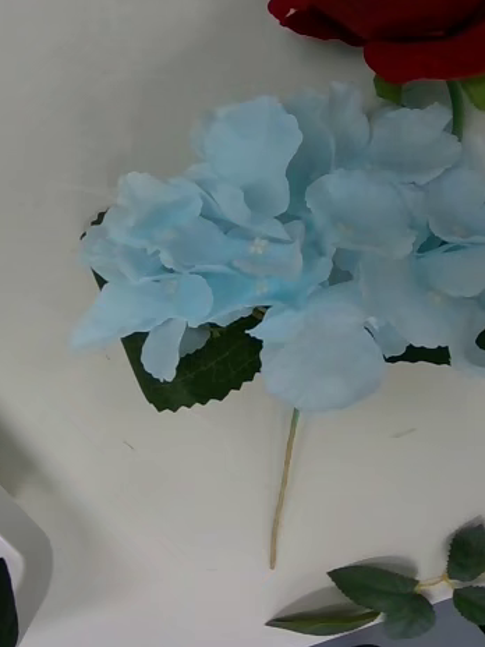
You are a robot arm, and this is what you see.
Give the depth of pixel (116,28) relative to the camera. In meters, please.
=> 0.196 m
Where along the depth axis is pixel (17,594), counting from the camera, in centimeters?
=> 26.6 cm
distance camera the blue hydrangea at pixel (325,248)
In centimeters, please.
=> 15.7 cm
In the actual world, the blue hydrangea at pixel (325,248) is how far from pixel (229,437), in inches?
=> 6.4 in
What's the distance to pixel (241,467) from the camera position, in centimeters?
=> 30.5 cm
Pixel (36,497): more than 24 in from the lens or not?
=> no
